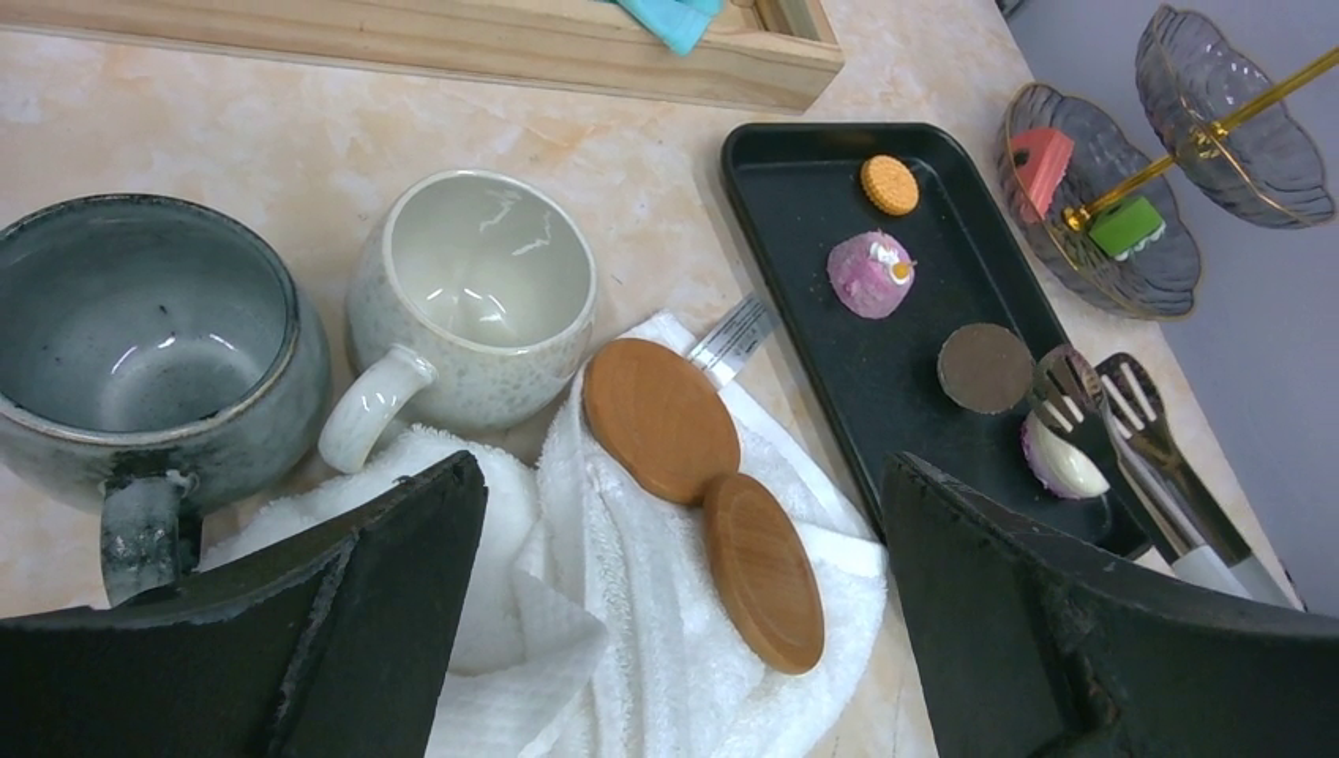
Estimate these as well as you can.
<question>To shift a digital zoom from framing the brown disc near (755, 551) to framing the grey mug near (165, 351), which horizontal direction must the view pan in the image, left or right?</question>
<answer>left</answer>
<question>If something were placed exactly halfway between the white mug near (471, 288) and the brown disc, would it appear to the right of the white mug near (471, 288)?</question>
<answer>yes</answer>
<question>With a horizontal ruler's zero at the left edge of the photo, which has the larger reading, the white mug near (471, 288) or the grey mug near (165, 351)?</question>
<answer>the white mug</answer>
